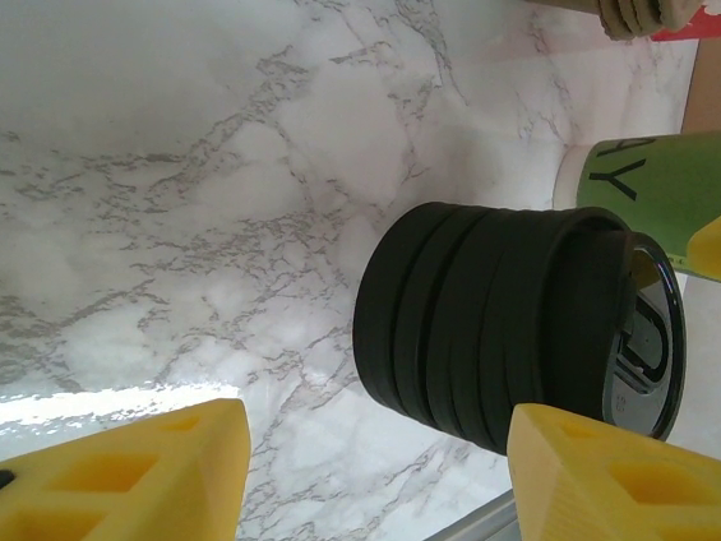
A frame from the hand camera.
The green paper cup near (x=664, y=185) is how far from the camera?
9.6 in.
Which lies at a shorter distance from the camera: the spot at pixel (x=204, y=484) or the spot at pixel (x=143, y=278)?
The spot at pixel (x=204, y=484).
the depth at the spot at pixel (x=616, y=10)?
7.5 in.
At what distance from the camera does the spot at pixel (x=420, y=189) appear?
7.7 in.
What's the range from the camera to the spot at pixel (x=118, y=249)?
4.6 in.
Find the distance between the spot at pixel (x=507, y=341) and the camera.
5.5 in.
